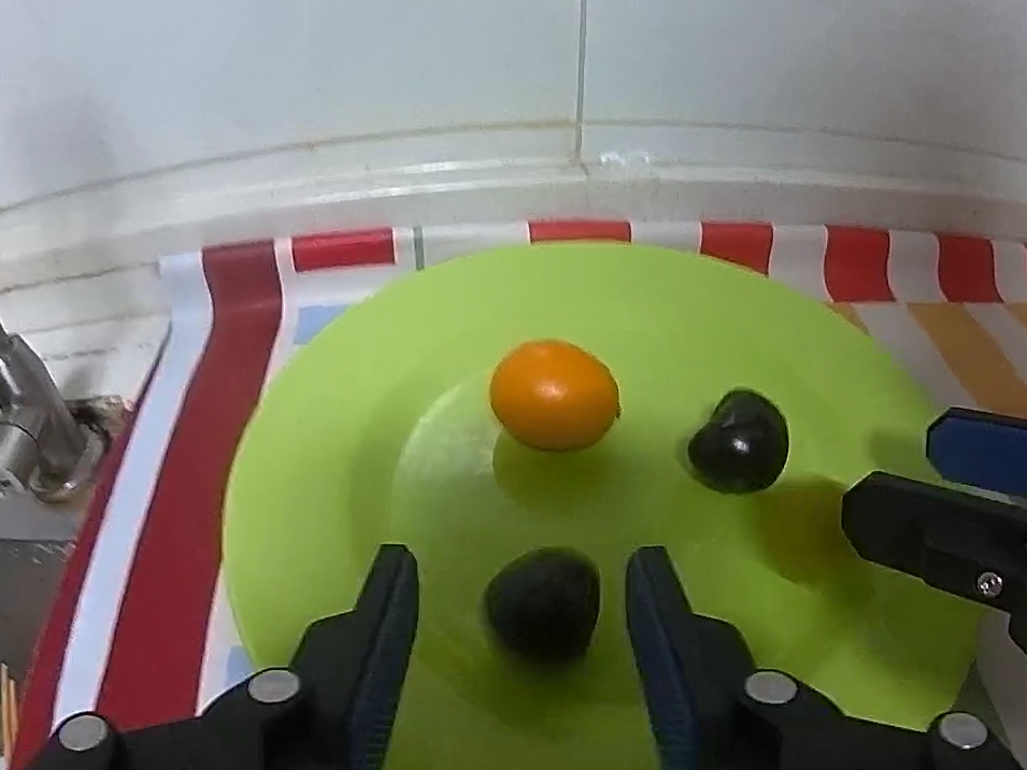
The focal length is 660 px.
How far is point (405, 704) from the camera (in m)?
0.134
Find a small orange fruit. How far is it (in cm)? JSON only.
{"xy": [550, 390], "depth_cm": 18.4}
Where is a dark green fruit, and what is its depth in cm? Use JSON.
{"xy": [543, 599], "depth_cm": 13.7}
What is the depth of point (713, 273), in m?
0.244
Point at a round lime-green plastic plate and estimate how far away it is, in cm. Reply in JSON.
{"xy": [376, 439], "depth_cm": 19.6}
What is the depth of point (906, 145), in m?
0.267
